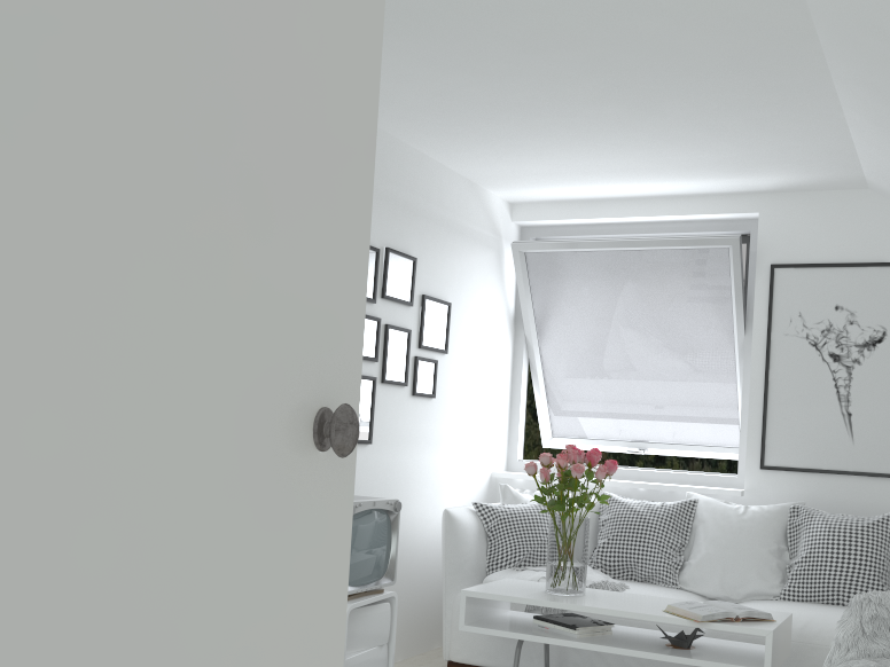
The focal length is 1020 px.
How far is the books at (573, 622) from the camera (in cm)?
404.1
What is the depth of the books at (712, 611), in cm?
374.5
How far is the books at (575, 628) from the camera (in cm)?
403.8
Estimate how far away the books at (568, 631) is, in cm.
403.3
